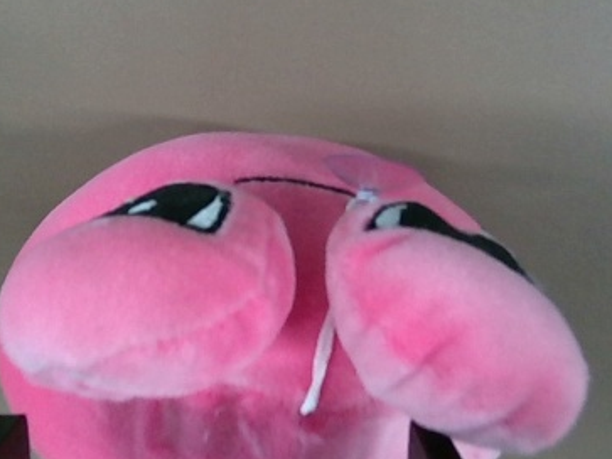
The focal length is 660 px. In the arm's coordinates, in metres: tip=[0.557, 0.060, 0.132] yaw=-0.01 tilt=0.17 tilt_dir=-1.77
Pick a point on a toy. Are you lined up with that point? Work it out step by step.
Toy: at (233, 321)
Spot straight below the gripper: (225, 436)
Error right in the picture ≈ 0.006 m
Error up in the picture ≈ 0.048 m
Picture right, in the arm's axes = (cos(yaw), sin(yaw)) = (cos(-0.01), sin(-0.01)) = (1.000, -0.010)
Picture up, in the arm's axes = (-sin(yaw), cos(yaw)) = (0.010, 1.000)
Move = error right × picture right + error up × picture up = 0.006 × (1.000, -0.010) + 0.048 × (0.010, 1.000) = (0.006, 0.048) m
Target = tip + move = (0.557, 0.060) + (0.006, 0.048) = (0.563, 0.108) m
Length of the move = √(0.006² + 0.048²) = 0.048 m
Lined up (within 0.02 m)? 0.048 ≥ 0.02, so no
